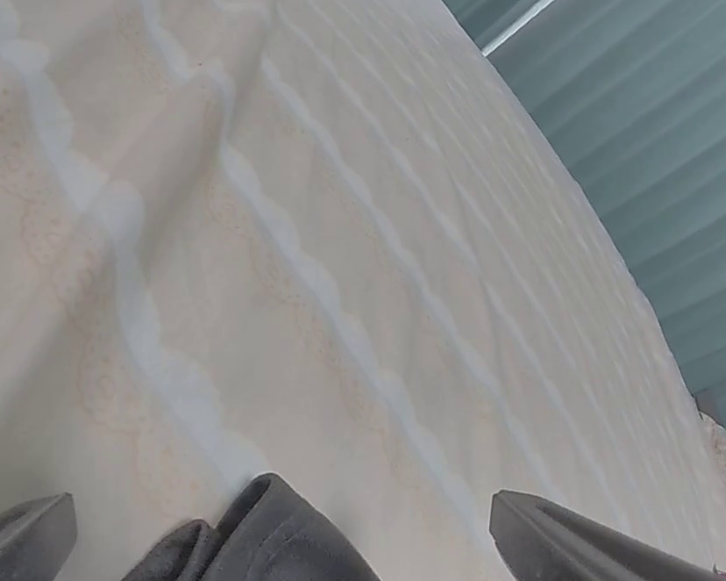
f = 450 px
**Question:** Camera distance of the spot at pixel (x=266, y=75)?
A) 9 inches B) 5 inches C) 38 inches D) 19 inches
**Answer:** A

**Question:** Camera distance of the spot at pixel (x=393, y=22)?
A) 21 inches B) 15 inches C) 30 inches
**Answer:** A

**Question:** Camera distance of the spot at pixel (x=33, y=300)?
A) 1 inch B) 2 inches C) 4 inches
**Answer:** C

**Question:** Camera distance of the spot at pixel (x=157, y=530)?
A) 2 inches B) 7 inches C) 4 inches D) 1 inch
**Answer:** C

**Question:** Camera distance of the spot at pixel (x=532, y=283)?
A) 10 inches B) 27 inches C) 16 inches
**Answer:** C

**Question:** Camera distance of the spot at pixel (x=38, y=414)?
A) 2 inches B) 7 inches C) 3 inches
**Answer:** C

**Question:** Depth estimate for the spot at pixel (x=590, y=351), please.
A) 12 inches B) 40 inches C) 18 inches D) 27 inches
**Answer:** C

